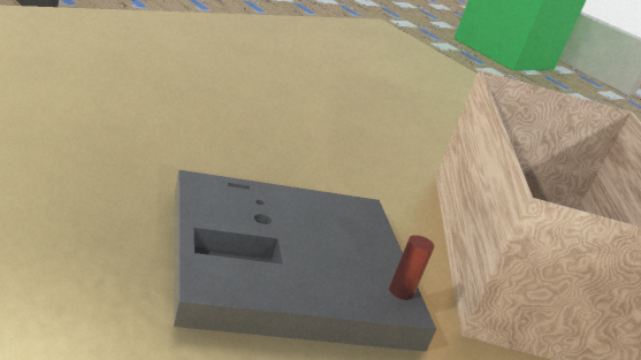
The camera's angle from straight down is 63°.
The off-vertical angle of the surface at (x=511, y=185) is 0°.
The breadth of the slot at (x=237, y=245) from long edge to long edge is 23 millimeters.
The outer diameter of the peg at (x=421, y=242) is 13 millimeters.
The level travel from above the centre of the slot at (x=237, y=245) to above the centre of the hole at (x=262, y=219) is 34 millimeters.
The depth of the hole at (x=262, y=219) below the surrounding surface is 5 millimeters.
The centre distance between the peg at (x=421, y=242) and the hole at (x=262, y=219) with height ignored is 87 millimeters.
